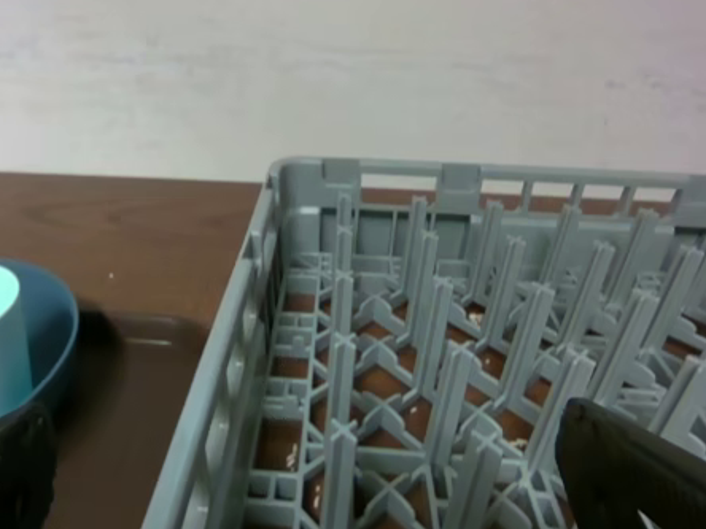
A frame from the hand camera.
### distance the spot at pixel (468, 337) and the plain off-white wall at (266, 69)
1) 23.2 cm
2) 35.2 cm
2) 35.2 cm

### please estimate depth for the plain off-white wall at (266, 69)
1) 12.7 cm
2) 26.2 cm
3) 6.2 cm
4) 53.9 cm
4) 53.9 cm

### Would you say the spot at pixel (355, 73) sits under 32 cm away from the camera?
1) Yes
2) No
2) No

